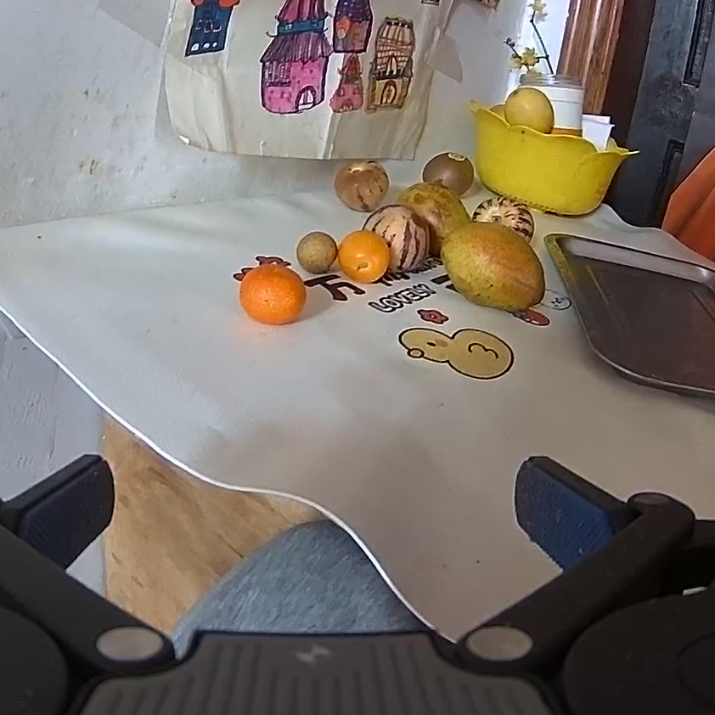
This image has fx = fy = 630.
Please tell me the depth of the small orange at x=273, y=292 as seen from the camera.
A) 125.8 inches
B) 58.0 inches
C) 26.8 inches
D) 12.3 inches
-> D) 12.3 inches
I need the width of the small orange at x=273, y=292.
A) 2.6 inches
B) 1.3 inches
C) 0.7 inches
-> B) 1.3 inches
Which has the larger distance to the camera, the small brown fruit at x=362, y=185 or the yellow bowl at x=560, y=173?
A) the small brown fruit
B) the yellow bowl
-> B) the yellow bowl
